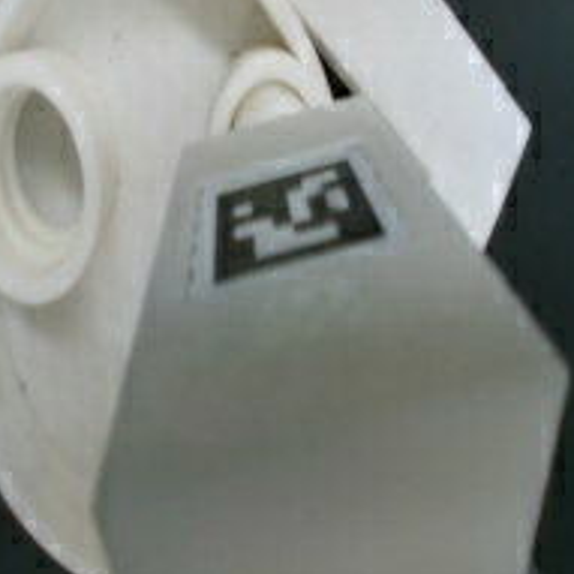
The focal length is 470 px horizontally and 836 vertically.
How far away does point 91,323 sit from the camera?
0.461 ft

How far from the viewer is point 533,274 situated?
0.168 meters

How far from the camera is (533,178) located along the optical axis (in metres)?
0.162

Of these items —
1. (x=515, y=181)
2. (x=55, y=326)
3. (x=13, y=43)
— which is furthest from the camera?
(x=515, y=181)

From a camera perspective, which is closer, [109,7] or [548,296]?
[109,7]

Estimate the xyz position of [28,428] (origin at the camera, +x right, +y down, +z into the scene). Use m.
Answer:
(-0.076, 0.023, 0.140)

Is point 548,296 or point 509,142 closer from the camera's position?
point 509,142

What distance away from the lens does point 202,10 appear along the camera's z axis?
0.420 feet

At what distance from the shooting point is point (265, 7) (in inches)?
4.46

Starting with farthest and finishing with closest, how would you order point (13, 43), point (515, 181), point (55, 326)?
point (515, 181), point (55, 326), point (13, 43)

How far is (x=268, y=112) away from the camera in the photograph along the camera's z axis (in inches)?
4.87

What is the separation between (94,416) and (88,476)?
11mm

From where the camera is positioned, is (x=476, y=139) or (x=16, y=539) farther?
(x=16, y=539)

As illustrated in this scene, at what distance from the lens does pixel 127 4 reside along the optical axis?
0.415 feet

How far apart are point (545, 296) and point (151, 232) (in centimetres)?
13.6

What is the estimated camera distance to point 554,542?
19.1 centimetres

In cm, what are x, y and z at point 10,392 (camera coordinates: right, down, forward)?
(-8.0, 1.7, 13.7)

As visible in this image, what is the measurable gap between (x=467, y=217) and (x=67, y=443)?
4.86 inches

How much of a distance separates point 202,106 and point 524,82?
10.3 centimetres

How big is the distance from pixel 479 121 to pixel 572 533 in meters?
0.122

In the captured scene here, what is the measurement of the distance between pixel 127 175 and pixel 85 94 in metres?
0.016

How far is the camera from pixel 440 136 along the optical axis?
123 millimetres

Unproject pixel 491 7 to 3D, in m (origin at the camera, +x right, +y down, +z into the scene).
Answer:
(0.064, -0.049, 0.150)
